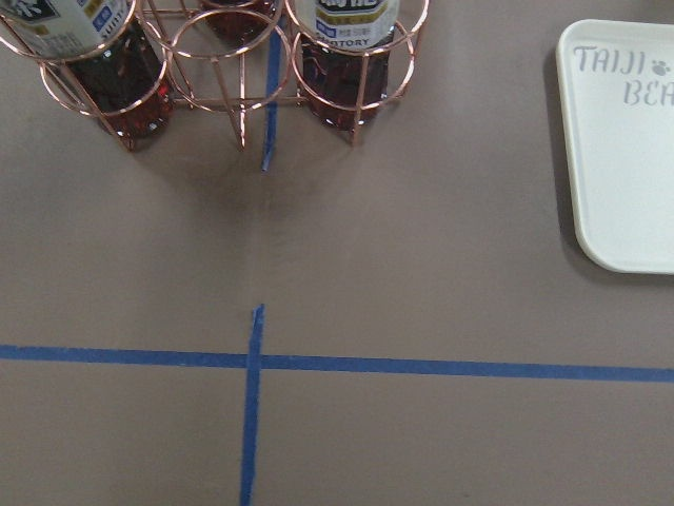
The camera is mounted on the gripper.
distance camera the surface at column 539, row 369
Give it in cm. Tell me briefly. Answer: The range from the camera to the surface at column 539, row 369 is 35.0 cm.
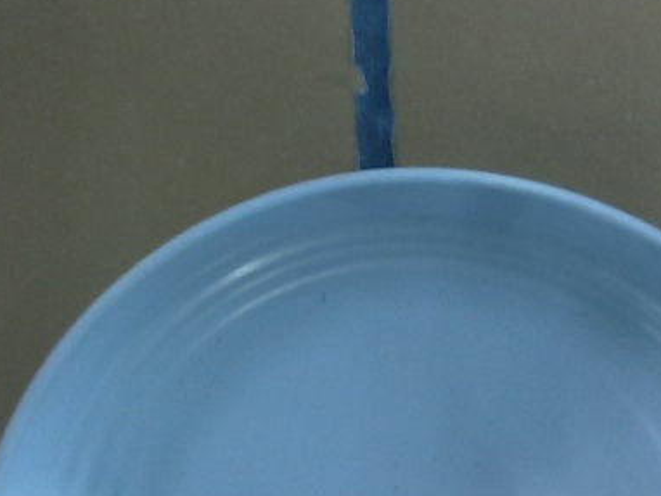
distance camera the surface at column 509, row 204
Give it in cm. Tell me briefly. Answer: The range from the camera to the surface at column 509, row 204 is 17.3 cm.
